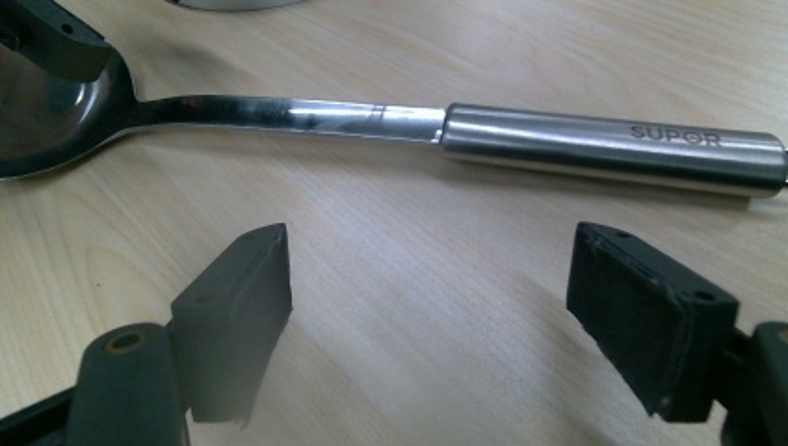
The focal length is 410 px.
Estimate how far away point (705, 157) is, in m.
0.121
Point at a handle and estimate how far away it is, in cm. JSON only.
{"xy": [723, 162], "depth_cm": 11.9}
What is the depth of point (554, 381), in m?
0.108
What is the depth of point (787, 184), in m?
0.117
